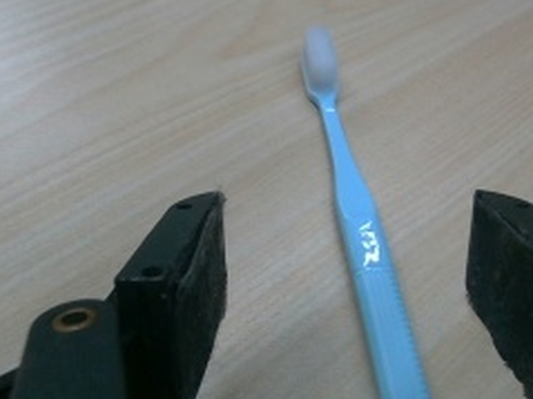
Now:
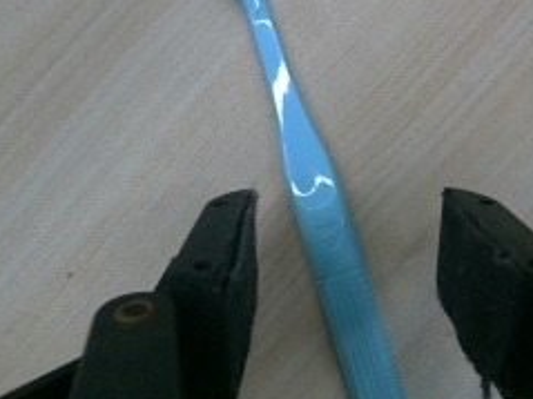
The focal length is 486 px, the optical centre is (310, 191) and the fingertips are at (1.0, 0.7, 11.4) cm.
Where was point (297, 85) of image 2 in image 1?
[351, 153]
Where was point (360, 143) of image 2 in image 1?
[392, 198]
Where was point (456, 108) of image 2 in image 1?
[471, 180]
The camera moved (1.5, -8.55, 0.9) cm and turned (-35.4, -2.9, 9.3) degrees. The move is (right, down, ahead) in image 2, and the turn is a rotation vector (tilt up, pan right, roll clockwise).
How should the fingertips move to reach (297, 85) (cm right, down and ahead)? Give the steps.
Match in image 1: (351, 153)
Lens distortion: small
Without the rotation = (351, 153) rotated by (35.4, 2.9, -9.3) degrees = (354, -227)
Disparity in y = -227 - 85 = -312 px
Pixels from centre = -227 - 191 = -418 px
Depth = (focal length * move down - pixels from centre * move ahead) / disparity = (486 * (-8.55) - (-418) * 0.9) / (-312) = (-4155.3 - (-376.2)) / (-312) = -3779.1 / (-312) = 12.1 cm
Right of the camera = (x - centre x) * depth / focal length = (297 - 310) * 12.1 / 486 = -0.3 cm
Down from the camera = (y - centre y) * depth / focal length = (85 - 191) * 12.1 / 486 = -2.6 cm
From the fingertips = (right, down, depth) - fingertips = (-0.3, -2.6, 12.1) - (1.0, 0.7, 11.4) = (-1.3, -3.3, 0.7) cm
If I closed now, would that point be between the fingertips? no
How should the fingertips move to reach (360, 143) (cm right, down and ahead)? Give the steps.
Match in image 1: (392, 198)
Lens distortion: small
Without the rotation = (392, 198) rotated by (35.4, 2.9, -9.3) degrees = (411, -166)
Disparity in y = -166 - 143 = -309 px
Pixels from centre = -166 - 191 = -357 px
Depth = (focal length * move down - pixels from centre * move ahead) / disparity = (486 * (-8.55) - (-357) * 0.9) / (-309) = (-4155.3 - (-321.3)) / (-309) = -3834 / (-309) = 12.4 cm
Right of the camera = (x - centre x) * depth / focal length = (360 - 310) * 12.4 / 486 = 1.3 cm
Down from the camera = (y - centre y) * depth / focal length = (143 - 191) * 12.4 / 486 = -1.2 cm
From the fingertips = (right, down, depth) - fingertips = (1.3, -1.2, 12.4) - (1.0, 0.7, 11.4) = (0.3, -1.9, 1.0) cm
If I closed now, would that point be between the fingertips? no
